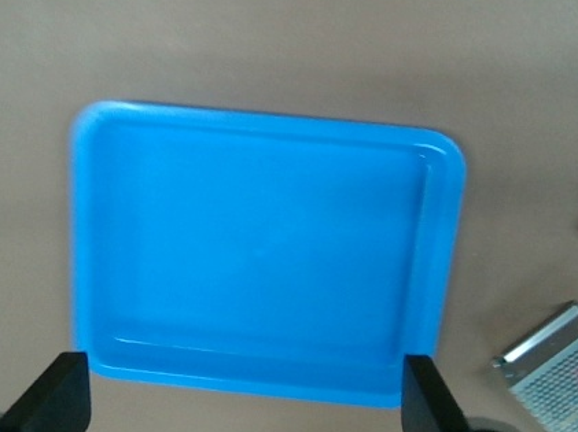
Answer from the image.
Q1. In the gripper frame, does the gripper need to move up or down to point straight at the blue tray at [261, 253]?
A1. down

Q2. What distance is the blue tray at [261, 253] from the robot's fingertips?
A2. approx 0.334 m

